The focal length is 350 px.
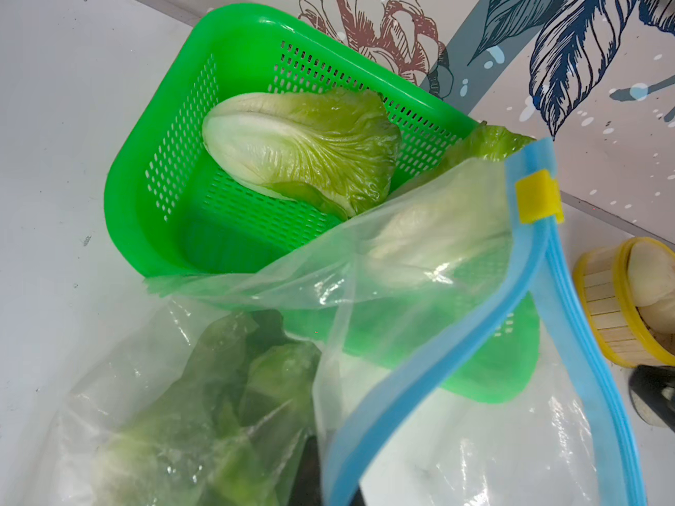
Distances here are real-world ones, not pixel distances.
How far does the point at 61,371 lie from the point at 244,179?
0.682 ft

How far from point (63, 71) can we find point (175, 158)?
0.164 meters

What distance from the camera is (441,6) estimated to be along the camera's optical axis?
407mm

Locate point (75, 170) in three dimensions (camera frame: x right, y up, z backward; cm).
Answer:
(-24.1, 7.1, -30.7)

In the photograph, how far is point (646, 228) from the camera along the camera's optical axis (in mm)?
684

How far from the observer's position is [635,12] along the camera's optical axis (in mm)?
392

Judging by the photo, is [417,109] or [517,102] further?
[517,102]

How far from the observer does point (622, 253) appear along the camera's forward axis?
1.582 feet

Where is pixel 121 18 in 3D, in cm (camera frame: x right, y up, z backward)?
(-23.9, 24.3, -37.0)

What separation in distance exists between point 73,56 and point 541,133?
23.90 inches

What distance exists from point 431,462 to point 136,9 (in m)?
0.559

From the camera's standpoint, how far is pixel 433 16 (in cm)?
41.8

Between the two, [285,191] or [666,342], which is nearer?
[285,191]

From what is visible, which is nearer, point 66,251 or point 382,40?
point 66,251

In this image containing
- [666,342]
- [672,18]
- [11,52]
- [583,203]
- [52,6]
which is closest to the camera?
[11,52]

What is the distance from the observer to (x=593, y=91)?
18.80 inches

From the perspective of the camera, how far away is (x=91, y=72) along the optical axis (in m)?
0.340

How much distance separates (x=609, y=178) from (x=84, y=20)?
0.765 m

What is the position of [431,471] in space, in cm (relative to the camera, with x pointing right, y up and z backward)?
(9.3, -20.4, -35.6)

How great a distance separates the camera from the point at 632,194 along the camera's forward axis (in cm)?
62.1

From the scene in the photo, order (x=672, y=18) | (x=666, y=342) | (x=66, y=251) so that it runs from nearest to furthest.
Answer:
(x=66, y=251)
(x=672, y=18)
(x=666, y=342)

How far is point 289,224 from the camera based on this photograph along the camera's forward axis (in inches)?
14.55

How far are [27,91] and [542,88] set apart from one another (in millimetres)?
594
